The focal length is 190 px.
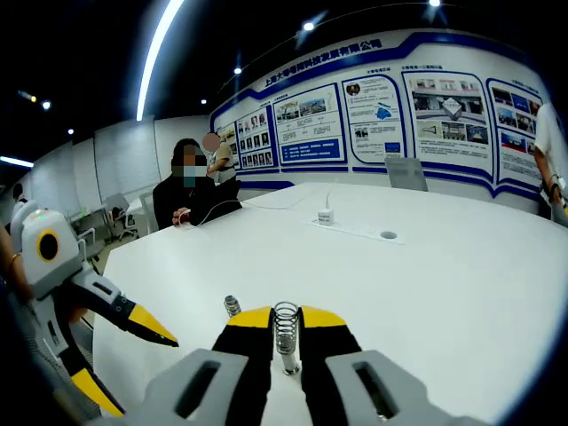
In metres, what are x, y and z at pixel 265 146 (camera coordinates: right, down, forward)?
(-0.377, -1.269, 3.076)

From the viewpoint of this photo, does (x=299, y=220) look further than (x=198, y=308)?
Yes

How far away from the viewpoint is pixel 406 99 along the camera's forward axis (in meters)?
1.350

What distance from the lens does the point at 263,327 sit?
0.075 meters

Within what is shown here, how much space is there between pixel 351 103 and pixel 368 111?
24.9 cm

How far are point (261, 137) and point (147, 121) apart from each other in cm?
302.3

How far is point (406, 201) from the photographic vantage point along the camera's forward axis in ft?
2.054

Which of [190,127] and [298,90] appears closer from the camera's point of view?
[298,90]

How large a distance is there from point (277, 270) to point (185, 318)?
17.5 centimetres

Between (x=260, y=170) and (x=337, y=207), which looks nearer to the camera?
(x=337, y=207)

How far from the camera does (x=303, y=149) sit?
257.6 cm

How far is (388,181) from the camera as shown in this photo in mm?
1895

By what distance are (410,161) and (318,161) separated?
1444 millimetres

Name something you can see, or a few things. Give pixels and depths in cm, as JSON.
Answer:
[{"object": "seated person", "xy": [187, 190], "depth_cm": 85.6}]

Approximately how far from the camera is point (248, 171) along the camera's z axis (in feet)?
12.048

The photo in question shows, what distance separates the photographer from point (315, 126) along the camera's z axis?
89.67 inches

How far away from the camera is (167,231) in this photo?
23.58 inches

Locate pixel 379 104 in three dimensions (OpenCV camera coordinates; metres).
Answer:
(1.015, -1.272, 1.588)
